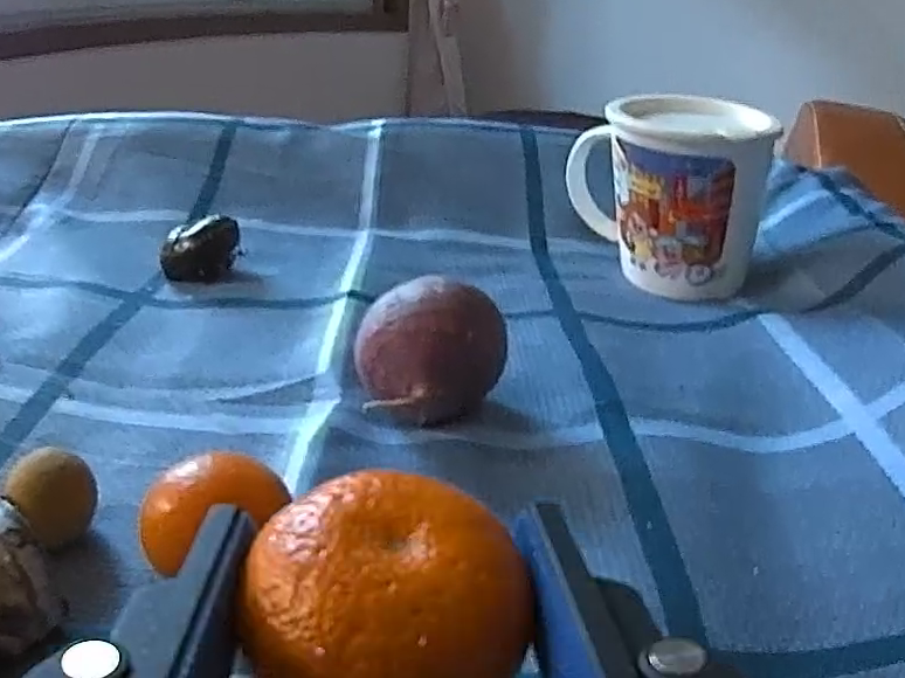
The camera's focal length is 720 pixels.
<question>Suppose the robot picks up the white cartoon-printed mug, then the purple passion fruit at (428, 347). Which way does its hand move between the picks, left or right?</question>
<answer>Left</answer>
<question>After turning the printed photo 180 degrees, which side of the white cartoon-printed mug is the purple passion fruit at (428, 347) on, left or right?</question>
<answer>Right</answer>
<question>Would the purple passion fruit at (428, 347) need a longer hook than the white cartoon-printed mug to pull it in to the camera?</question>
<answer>No</answer>
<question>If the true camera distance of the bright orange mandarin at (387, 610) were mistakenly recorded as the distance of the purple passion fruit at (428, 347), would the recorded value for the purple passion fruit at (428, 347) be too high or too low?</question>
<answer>Too low</answer>
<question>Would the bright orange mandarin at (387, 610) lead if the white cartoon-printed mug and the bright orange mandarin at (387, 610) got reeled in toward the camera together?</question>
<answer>Yes</answer>
